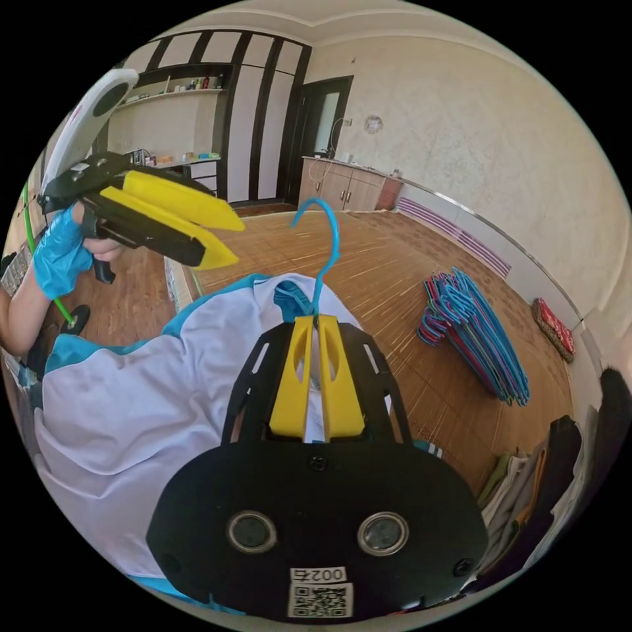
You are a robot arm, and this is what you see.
How far off is pixel (x=286, y=208) from whoever took this picture (metres)? Format: JSON
Answer:
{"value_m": 2.90}
Estimate the distance from the camera to pixel (x=321, y=166). Give it in metres. Format: JSON
Answer:
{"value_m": 1.68}
How far back from the lens is pixel (x=366, y=256) (metres)? Format: JSON
Answer:
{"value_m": 0.71}
Pixel (x=243, y=291) is how far from the camera (metres)? Format: JSON
Answer:
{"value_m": 0.38}
Does the camera see pixel (x=245, y=199) from a shorter distance than pixel (x=288, y=413)? Format: JSON
Answer:
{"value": false}
Is the separation between pixel (x=272, y=157) and the camera under 1.5m? Format: JSON
Answer:
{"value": false}
From pixel (x=243, y=291), how far is pixel (x=321, y=166) (metres)? Format: JSON
Answer:
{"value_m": 2.13}
